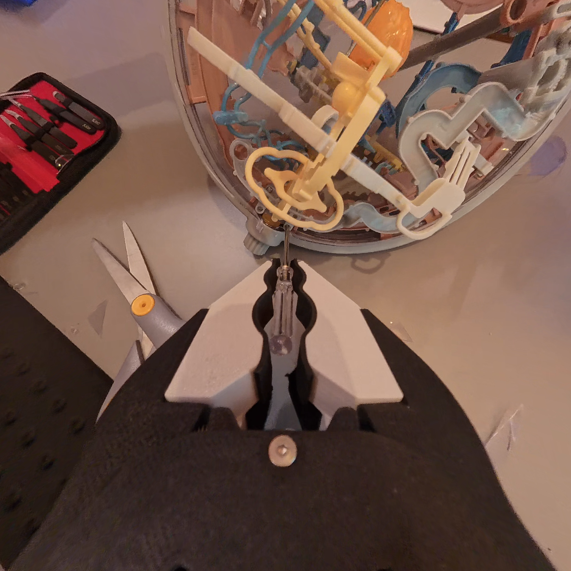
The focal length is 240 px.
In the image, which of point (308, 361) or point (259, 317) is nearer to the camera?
point (308, 361)

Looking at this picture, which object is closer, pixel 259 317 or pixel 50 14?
pixel 259 317

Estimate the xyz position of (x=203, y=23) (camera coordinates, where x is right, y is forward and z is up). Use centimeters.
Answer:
(-4.1, 12.0, 13.1)

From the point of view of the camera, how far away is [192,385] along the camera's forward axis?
0.066 m

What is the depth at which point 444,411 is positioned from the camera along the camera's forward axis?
0.200ft

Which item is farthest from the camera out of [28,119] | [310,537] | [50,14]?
[50,14]

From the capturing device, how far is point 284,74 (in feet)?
0.428

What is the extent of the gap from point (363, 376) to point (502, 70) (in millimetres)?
147

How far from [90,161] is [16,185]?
0.251 ft

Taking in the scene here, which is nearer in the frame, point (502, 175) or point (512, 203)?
point (502, 175)

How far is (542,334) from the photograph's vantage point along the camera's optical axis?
0.518ft

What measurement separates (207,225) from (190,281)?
53 mm

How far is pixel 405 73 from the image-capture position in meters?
0.229

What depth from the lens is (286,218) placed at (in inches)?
4.67

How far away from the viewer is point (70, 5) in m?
0.330

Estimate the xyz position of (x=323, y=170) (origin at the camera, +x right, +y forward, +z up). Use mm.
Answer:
(13, 83, 40)

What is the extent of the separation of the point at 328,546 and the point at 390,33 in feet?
0.574

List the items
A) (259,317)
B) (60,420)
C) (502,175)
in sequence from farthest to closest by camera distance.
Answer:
(60,420)
(502,175)
(259,317)

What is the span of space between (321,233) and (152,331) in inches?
5.48

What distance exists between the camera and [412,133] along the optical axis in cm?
11.7

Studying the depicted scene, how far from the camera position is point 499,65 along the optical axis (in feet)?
0.375

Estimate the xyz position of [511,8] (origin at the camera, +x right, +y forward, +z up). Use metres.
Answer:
(0.099, 0.105, 0.121)

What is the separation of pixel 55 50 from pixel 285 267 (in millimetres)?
451
